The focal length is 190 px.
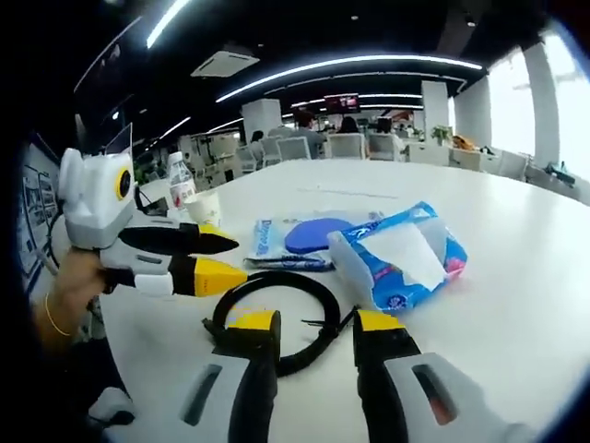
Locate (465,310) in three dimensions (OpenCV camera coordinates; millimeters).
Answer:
(163, 89, 141)

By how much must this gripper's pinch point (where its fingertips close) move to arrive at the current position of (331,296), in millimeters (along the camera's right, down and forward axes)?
(10, 15, 55)

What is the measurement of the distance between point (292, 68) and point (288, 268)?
15.120 ft

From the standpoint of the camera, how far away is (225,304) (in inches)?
7.27

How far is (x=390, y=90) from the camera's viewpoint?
3926 mm

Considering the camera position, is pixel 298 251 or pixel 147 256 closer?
pixel 147 256

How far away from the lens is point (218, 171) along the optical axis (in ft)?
12.242

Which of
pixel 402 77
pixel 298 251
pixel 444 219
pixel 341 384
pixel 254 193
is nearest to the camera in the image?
pixel 341 384

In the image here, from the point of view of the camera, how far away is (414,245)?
6.14 inches

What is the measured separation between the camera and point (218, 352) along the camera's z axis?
62mm

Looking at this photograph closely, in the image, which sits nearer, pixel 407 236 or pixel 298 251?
pixel 407 236

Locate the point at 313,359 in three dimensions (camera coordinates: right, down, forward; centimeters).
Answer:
(0.3, 10.6, 12.8)

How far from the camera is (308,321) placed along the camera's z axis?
167 millimetres

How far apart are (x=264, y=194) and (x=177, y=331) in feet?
1.454

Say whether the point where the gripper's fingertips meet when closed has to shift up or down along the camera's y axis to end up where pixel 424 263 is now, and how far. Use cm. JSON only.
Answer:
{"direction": "up", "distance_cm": 2.2}

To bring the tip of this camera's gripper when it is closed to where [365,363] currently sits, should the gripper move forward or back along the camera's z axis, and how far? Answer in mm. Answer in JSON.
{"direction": "back", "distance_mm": 65}

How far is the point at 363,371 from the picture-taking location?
0.203 ft

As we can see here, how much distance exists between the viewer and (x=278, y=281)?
21.8 centimetres

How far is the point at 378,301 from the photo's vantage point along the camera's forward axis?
144 mm

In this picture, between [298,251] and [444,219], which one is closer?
[298,251]

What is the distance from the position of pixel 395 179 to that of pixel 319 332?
0.584 m

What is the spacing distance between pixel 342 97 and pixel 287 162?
3.230m

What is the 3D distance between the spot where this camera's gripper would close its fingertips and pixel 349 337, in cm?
5.2

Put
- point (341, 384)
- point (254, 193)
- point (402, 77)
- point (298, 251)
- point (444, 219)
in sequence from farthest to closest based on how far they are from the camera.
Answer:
point (402, 77)
point (254, 193)
point (444, 219)
point (298, 251)
point (341, 384)

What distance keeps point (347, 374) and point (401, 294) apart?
0.260 ft

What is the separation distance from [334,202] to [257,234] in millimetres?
207

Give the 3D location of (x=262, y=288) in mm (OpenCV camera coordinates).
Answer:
(-55, 72, 211)
